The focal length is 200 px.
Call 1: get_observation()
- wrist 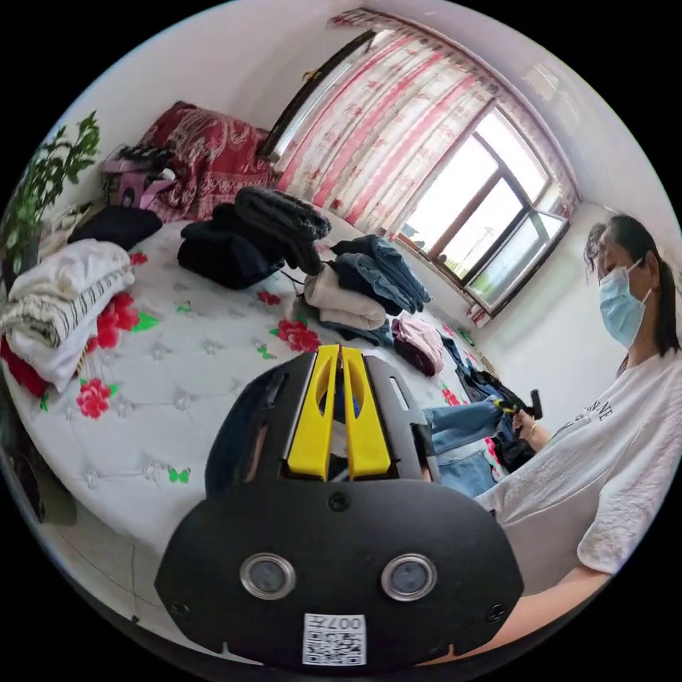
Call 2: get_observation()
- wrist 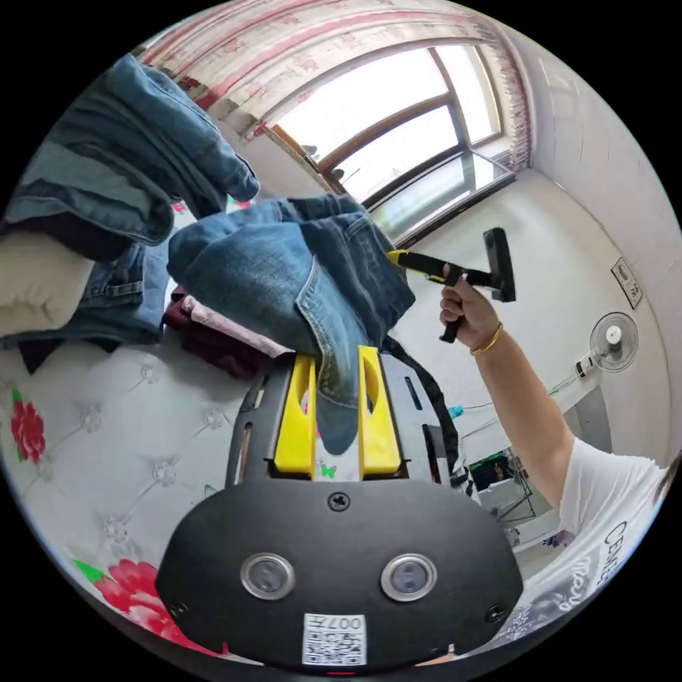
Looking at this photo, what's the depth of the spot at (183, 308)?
Roughly 0.8 feet
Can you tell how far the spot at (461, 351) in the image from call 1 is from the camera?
Roughly 5.4 feet
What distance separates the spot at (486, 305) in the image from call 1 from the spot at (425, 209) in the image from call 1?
Roughly 3.9 feet
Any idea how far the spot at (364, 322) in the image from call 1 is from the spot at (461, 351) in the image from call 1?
Roughly 4.6 feet
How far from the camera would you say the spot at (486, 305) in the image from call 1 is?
Roughly 6.0 feet
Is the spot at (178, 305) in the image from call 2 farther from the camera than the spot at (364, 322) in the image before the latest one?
No
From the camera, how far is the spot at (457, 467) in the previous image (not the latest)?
Roughly 1.6 feet
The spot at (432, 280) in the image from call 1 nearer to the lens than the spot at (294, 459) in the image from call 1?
No
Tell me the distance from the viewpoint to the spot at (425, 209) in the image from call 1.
Roughly 5.3 feet
